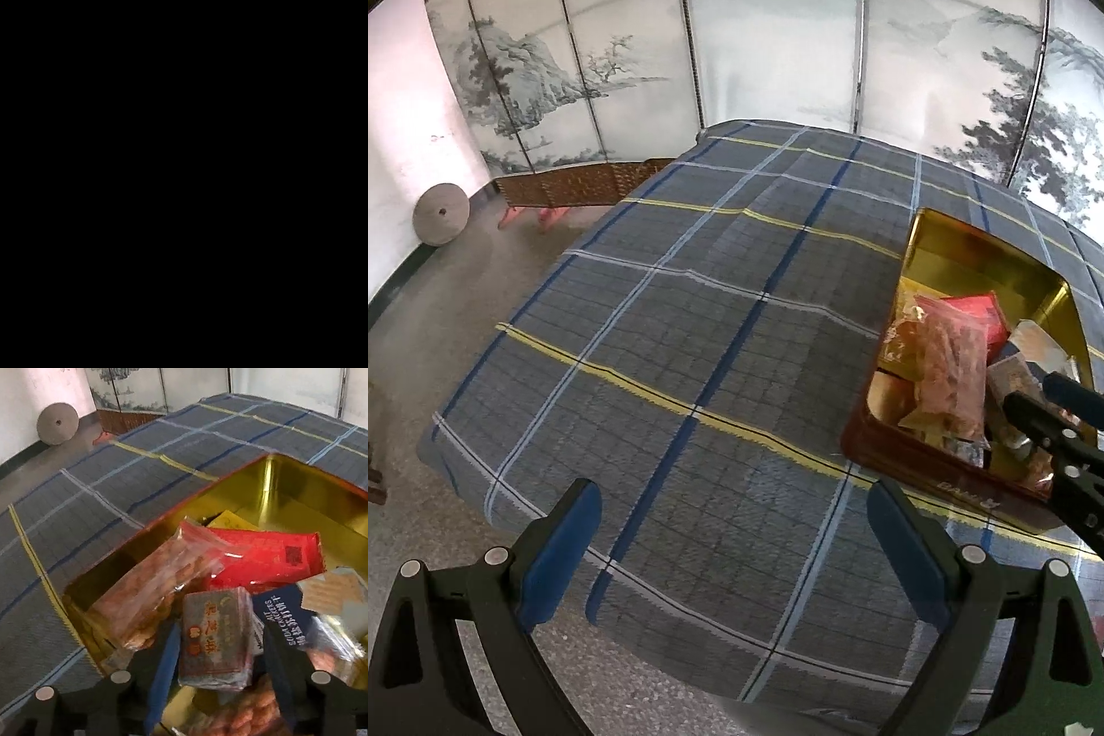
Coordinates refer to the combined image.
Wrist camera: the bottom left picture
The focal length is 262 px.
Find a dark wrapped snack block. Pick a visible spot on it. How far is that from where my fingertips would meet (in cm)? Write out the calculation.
Where the fingertips would meet: at (221, 630), depth ≈ 12.9 cm
Dark wrapped snack block: at (213, 638), depth ≈ 10.4 cm
Forward = object depth − fingertip depth = 10.4 − 12.9 = -2.5 cm
Right of the fingertips ≈ -0.4 cm
Down from the fingertips ≈ -0.4 cm
Distance = √(forward² + right² + down²) = √((-2.5)² + (-0.4)² + (-0.4)²) = 2.6 cm
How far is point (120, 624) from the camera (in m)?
0.128
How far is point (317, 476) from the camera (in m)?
0.231
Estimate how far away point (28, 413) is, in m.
1.840
